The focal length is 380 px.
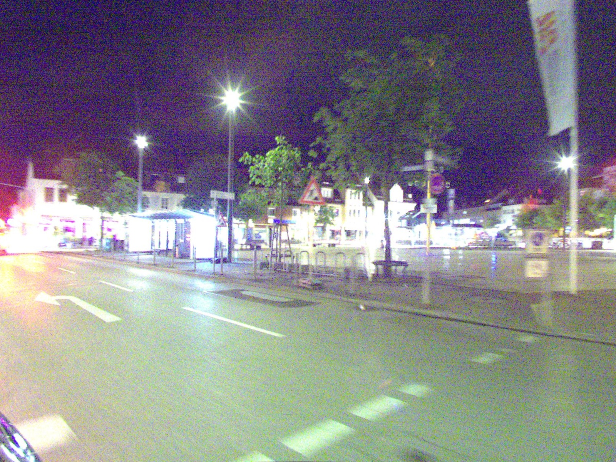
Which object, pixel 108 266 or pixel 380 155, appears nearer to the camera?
pixel 380 155

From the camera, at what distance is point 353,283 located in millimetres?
11176

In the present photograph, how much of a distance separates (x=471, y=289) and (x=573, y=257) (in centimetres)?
237

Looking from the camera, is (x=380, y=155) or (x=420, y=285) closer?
(x=420, y=285)

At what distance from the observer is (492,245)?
41909 mm

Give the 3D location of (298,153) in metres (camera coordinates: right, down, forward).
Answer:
(-0.42, -3.32, 16.98)

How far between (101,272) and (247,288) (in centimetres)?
750

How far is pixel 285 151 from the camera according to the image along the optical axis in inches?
625

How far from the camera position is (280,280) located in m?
11.8

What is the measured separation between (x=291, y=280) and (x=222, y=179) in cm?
2680

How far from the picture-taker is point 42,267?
644 inches

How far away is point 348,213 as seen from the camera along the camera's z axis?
199 ft

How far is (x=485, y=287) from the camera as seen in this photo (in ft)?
34.5

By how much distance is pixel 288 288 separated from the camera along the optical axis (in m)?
10.2

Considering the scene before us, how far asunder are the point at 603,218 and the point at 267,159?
59.0 meters

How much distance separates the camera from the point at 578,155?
9310mm

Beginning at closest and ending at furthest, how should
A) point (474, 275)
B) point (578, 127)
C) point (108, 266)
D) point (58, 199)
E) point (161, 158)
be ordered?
point (578, 127)
point (474, 275)
point (108, 266)
point (58, 199)
point (161, 158)

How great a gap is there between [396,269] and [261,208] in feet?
78.1

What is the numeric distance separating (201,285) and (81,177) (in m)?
24.3

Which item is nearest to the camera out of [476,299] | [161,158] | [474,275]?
[476,299]

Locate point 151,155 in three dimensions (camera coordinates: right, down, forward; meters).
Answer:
(-20.01, -9.35, 48.74)

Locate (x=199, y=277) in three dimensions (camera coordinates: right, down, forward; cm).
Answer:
(-382, 158, 1345)

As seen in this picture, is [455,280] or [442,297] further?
[455,280]
